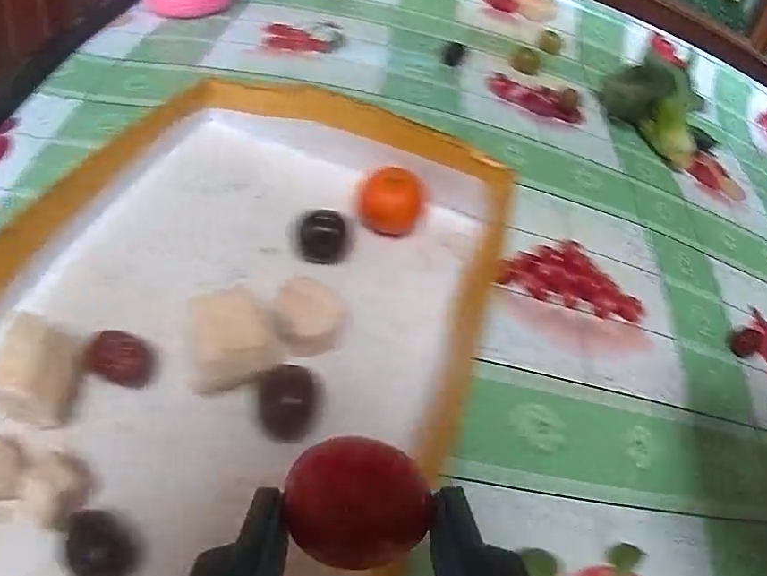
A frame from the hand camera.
[request] 60 millimetres: is the dark fruit @ [356, 505] wider than that?
[reply] no
[request] depth from camera for the dark fruit @ [356, 505]
In mm, please. Number only.
[reply] 106
[request] How far is the yellow-rimmed tray @ [192, 202] from me, looking through this camera? In mm, please. Number only.
[reply] 264
